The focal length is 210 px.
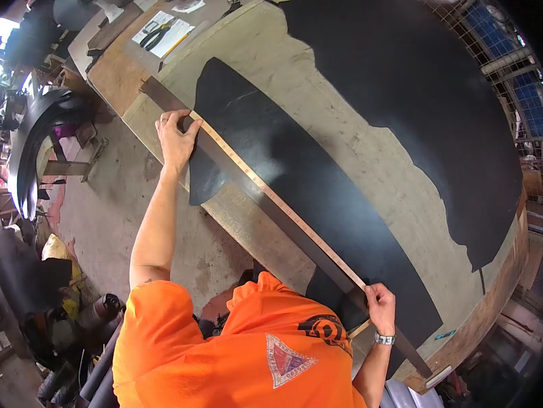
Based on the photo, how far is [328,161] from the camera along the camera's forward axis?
1.531 ft

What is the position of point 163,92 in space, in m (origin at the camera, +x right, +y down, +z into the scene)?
(-0.279, -0.301, 0.444)

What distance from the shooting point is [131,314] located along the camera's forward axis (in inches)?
7.53

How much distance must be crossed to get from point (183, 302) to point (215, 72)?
1.672ft

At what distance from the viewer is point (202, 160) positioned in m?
0.460

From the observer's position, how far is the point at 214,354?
16.1cm

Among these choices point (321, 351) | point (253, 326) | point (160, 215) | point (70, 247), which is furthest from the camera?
point (70, 247)

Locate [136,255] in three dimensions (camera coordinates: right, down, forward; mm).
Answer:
(-237, 90, 305)

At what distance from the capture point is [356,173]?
1.535ft

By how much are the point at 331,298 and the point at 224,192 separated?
1.267ft

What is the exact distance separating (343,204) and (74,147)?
2415 millimetres

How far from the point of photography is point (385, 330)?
36.0cm

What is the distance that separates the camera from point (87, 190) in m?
1.332

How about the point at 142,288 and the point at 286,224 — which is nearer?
the point at 142,288

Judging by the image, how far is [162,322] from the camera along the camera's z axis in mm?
184

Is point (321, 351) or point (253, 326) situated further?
point (253, 326)

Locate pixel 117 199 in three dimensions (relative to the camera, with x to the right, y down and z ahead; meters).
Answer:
(-1.225, -0.049, 1.331)

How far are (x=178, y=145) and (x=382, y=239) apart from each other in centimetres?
53.6

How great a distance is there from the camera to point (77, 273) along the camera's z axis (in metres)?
1.318

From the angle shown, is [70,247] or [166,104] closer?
[166,104]

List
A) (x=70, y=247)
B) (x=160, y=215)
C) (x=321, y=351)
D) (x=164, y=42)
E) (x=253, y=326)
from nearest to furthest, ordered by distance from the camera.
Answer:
(x=321, y=351) < (x=253, y=326) < (x=160, y=215) < (x=164, y=42) < (x=70, y=247)

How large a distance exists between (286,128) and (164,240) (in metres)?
0.353

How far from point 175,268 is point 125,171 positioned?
85.5 cm
